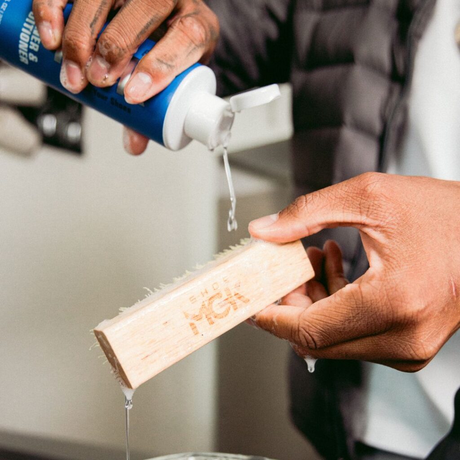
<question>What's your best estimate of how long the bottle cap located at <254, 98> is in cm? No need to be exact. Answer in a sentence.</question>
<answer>I'd say 3cm.</answer>
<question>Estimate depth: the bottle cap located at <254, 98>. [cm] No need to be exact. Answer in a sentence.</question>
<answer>The bottle cap located at <254, 98> sits about 37cm away.</answer>
